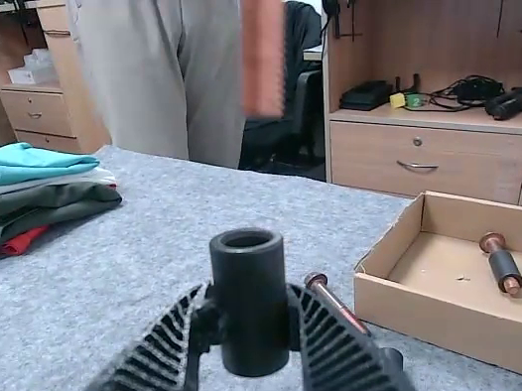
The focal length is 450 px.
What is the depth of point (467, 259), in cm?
37.7
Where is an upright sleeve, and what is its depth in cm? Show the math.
Position in the image: (249, 283)
Endpoints: (244, 227), (255, 376)
Size in pixels = sqrt((255 - 244)^2 + (376 - 227)^2) = 149 px
Actual size: about 4.1 cm
Depth = focal length * actual size / size in pixels = 450 * 4.1 / 149 = 12.4 cm
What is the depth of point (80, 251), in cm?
44.1
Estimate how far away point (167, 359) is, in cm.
9.7
